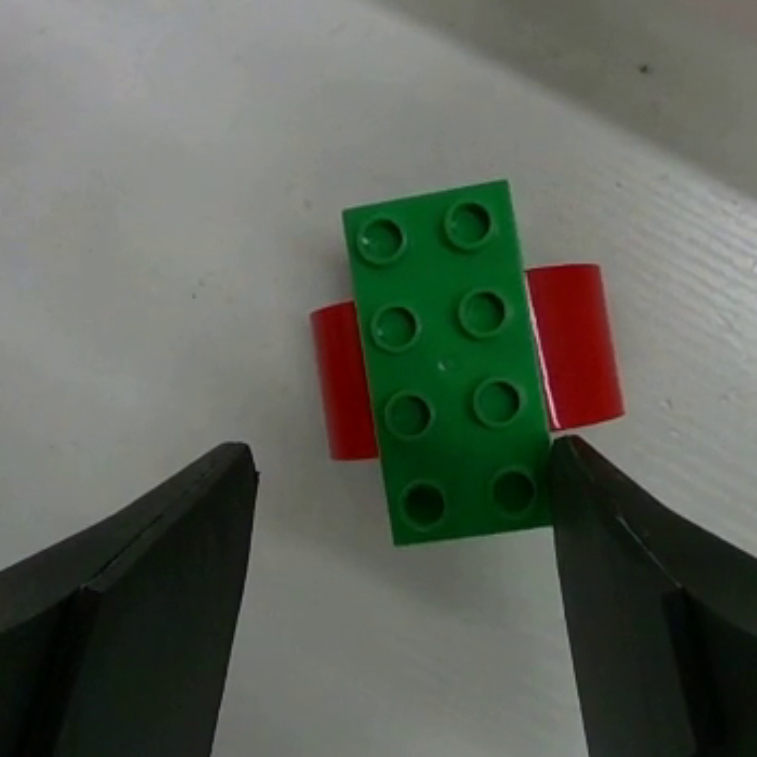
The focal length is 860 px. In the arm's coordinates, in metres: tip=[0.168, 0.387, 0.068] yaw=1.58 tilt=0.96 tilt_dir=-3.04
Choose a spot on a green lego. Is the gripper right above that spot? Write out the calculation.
Green lego: at (457, 396)
Where the gripper would land: (405, 457)
Error right in the picture ≈ 0.010 m
Error up in the picture ≈ 0.011 m
Picture right, in the arm's axes = (cos(yaw), sin(yaw)) = (cos(1.58), sin(1.58)) = (-0.009, 1.000)
Picture up, in the arm's axes = (-sin(yaw), cos(yaw)) = (-1.000, -0.009)
Move = error right × picture right + error up × picture up = 0.010 × (-0.009, 1.000) + 0.011 × (-1.000, -0.009) = (-0.011, 0.010) m
Goal = tip + move = (0.168, 0.387) + (-0.011, 0.010) = (0.157, 0.397) m
Distance to move = √((-0.011)² + 0.010²) = 0.015 m
Lined up (within 0.02 m)? 0.015 < 0.02, so yes
